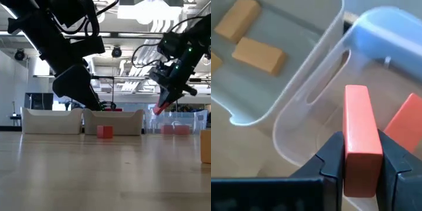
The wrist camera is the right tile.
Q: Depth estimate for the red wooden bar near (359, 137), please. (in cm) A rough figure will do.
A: It's roughly 8 cm from the lens.
